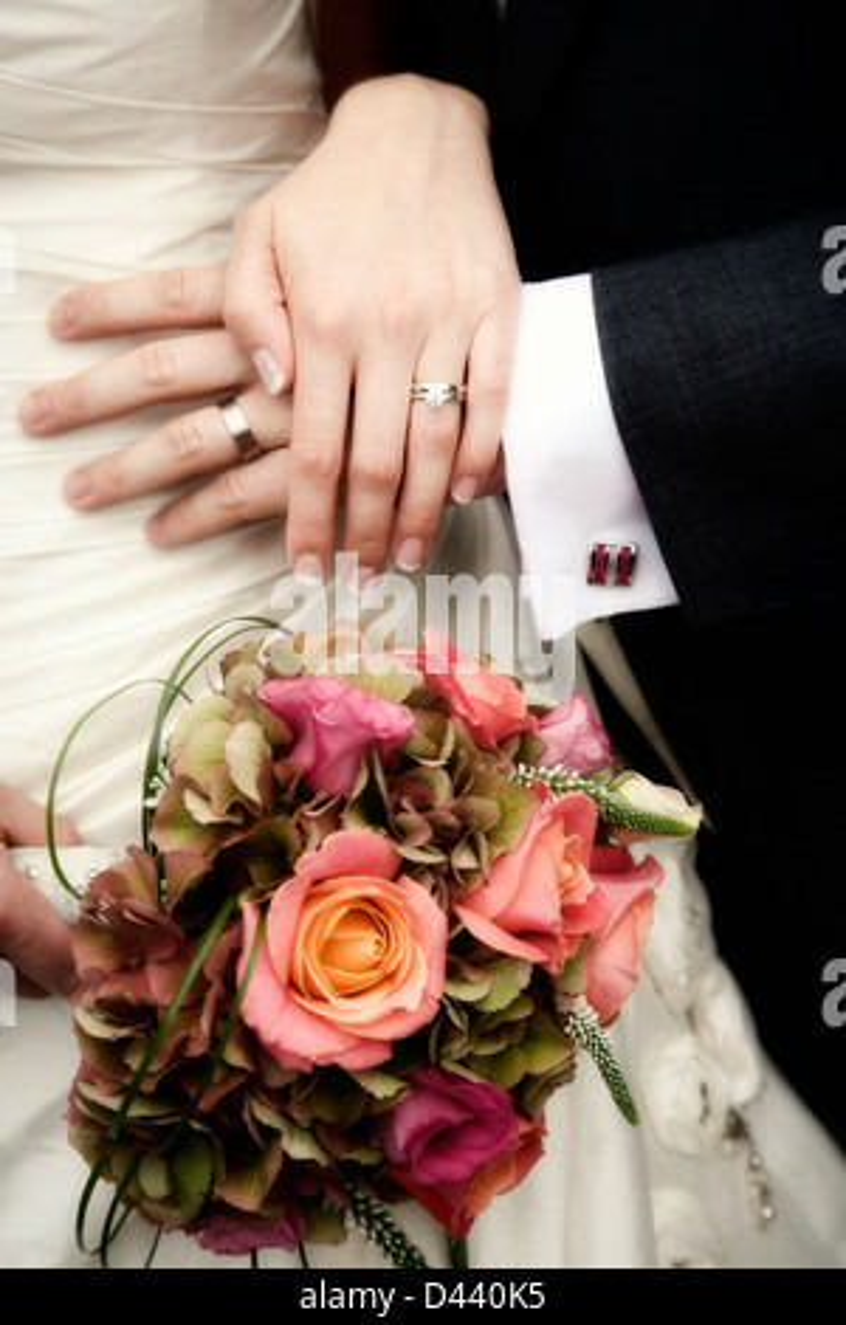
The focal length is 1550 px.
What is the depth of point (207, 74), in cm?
69.3
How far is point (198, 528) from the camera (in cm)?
67.9
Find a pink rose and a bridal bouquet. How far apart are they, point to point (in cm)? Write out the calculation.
Pink rose: at (345, 957), depth ≈ 52.6 cm
Bridal bouquet: at (353, 948), depth ≈ 52.6 cm
Offset across the image ≈ 0.4 cm
Depth offset = 52.6 - 52.6 = 0.0 cm
Distance = √(offset across the image² + depth offset²) = √(0.4² + 0.0²) = 0.4 cm
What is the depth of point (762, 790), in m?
0.72
